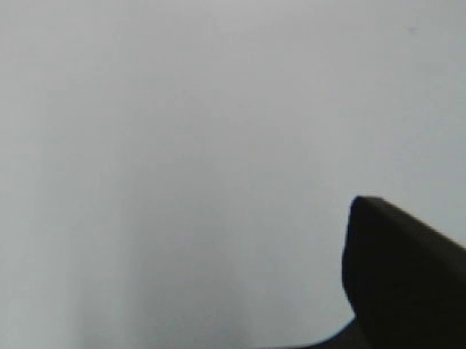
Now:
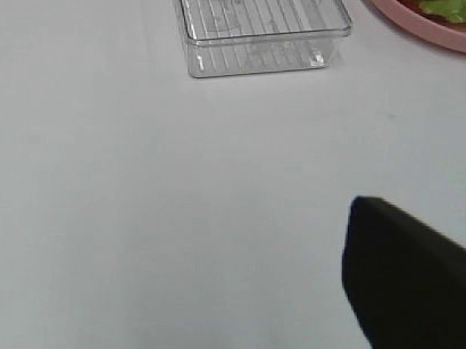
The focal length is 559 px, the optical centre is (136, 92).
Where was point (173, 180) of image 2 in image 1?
[174, 102]
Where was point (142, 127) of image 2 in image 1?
[141, 44]
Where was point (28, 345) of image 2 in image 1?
[26, 275]
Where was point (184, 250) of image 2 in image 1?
[185, 178]
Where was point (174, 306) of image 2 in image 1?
[174, 236]
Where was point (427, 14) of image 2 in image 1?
out of view
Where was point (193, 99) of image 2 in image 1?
[197, 10]
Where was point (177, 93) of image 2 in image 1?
[180, 4]
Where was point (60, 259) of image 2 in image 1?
[56, 188]
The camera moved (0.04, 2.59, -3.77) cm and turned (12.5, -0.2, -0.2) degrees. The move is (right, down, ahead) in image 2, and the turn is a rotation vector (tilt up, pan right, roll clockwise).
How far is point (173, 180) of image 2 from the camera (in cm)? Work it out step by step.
Match in image 1: (174, 102)
Lens distortion: small
Without the rotation = (174, 102) rotated by (-12.5, 0.2, 0.2) degrees = (177, 227)
Disparity in y = 227 - 180 = 47 px
Pixels from centre = 227 - 92 = 135 px
Depth = (focal length × move down - pixels from centre × move ahead) / disparity = (559 × 2.59 - 135 × (-3.77)) / 47 = (1447.81 - (-508.95)) / 47 = 1956.76 / 47 = 41.6 cm
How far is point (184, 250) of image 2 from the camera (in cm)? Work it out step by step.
Match in image 1: (185, 178)
Lens distortion: small
Without the rotation = (185, 178) rotated by (-12.5, 0.2, 0.2) degrees = (189, 310)
Disparity in y = 310 - 250 = 60 px
Pixels from centre = 310 - 92 = 218 px
Depth = (focal length × move down - pixels from centre × move ahead) / disparity = (559 × 2.59 - 218 × (-3.77)) / 60 = (1447.81 - (-821.86)) / 60 = 2269.67 / 60 = 37.8 cm
